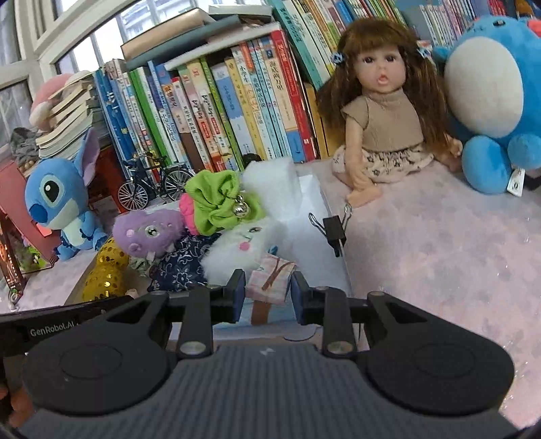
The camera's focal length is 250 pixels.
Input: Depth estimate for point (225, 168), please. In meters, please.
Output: 0.470
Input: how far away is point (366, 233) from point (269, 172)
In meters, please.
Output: 0.123
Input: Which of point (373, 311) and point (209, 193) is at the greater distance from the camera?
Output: point (209, 193)
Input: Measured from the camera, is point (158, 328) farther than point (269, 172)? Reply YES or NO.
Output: NO
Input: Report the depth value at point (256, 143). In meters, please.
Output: 0.450
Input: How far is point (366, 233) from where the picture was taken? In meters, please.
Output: 0.240
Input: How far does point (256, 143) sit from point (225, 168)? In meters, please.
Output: 0.077
